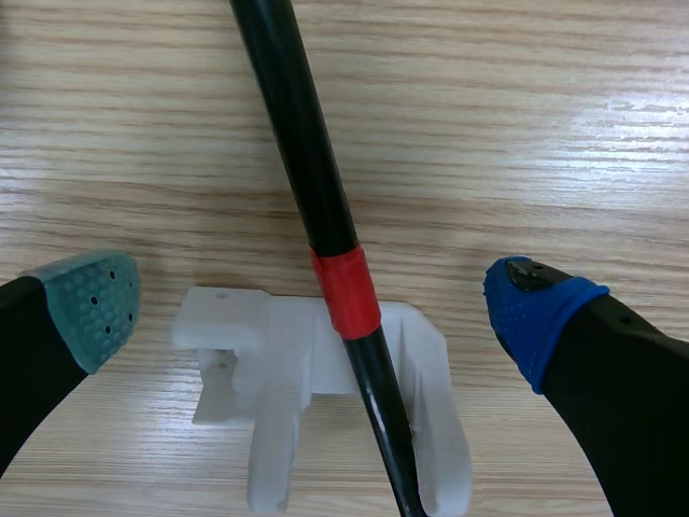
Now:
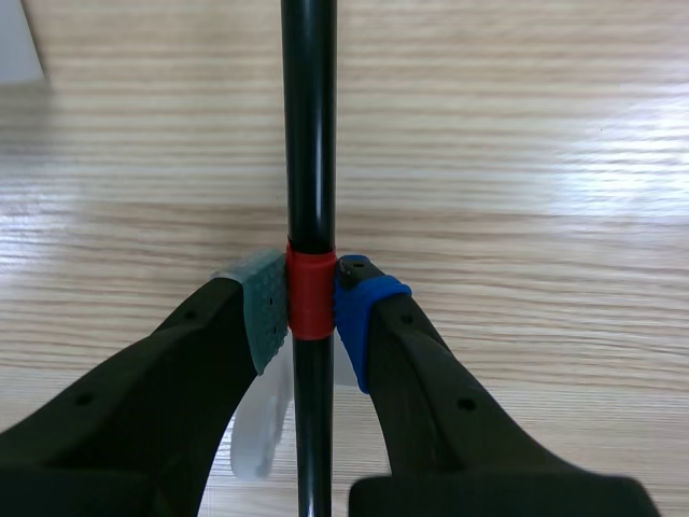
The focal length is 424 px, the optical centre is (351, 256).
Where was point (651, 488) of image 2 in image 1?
hidden
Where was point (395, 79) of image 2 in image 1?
[451, 40]
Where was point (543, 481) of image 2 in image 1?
on the gripper
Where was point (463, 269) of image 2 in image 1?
hidden
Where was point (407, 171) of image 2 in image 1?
[453, 154]
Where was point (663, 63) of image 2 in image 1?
out of view
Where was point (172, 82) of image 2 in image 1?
[169, 31]
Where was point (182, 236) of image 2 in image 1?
[178, 223]
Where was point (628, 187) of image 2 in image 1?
out of view
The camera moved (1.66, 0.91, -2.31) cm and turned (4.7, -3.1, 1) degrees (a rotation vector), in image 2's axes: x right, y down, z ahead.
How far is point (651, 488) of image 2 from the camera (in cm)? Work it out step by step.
In image 1: hidden, so can't triangulate
Estimated depth: about 22.3 cm
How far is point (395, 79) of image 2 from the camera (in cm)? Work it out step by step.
In image 1: (451, 40)
Lens distortion: small
Without the rotation = (451, 40) rotated by (-4.7, 3.1, -1) degrees = (468, 78)
Shift in x = 468 - 395 = 73 px
Pixels from centre = 468 - 351 = 117 px
Depth = (focal length * move right - pixels from centre * move ahead) / shift = (424 * 1.66 - 117 * (-2.31)) / 73 = (703.84 - (-270.27)) / 73 = 974.11 / 73 = 13.3 cm
